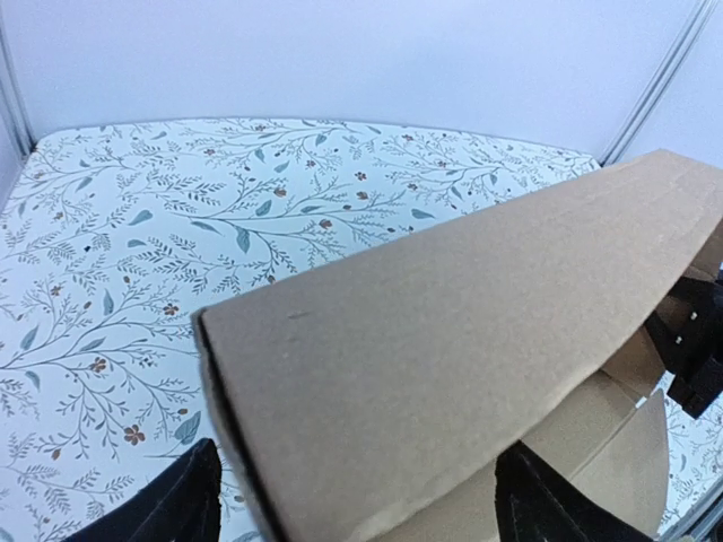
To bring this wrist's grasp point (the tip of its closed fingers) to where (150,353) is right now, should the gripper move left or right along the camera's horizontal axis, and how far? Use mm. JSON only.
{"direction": "left", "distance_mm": 190}

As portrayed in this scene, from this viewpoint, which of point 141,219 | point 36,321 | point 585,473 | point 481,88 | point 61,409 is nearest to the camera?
point 585,473

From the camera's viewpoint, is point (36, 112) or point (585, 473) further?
point (36, 112)

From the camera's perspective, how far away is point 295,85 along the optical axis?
0.533 m

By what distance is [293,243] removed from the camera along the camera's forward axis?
424 millimetres

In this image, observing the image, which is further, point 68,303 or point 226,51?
point 226,51

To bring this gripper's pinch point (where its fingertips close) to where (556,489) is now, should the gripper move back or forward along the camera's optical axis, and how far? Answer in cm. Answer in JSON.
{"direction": "back", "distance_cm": 2.7}

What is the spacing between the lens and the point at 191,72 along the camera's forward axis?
0.472m

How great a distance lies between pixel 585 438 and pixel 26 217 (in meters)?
0.625

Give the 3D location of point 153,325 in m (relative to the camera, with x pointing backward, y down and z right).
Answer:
(-0.330, 0.057, -0.195)

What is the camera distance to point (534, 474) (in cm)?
7.2

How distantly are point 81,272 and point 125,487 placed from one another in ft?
0.746

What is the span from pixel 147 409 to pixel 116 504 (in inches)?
3.50

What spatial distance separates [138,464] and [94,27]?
0.529 m

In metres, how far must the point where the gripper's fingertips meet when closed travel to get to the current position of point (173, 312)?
0.308

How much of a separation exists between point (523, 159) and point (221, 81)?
53.8cm

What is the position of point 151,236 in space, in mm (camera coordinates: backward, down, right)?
(-388, -33, -230)

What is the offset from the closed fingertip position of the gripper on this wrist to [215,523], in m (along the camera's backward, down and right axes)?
(0.010, 0.017, -0.039)

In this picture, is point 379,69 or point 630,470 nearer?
point 630,470

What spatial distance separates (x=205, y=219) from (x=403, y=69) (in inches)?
14.77

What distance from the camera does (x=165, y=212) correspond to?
1.354 feet

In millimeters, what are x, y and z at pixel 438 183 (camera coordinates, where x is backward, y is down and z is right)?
(-547, -120, 118)

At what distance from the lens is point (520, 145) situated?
0.694 m

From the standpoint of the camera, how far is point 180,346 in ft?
1.066

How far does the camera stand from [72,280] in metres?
0.332

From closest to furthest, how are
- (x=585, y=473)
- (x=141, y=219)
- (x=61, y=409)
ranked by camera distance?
(x=585, y=473)
(x=61, y=409)
(x=141, y=219)

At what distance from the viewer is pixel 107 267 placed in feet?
1.159
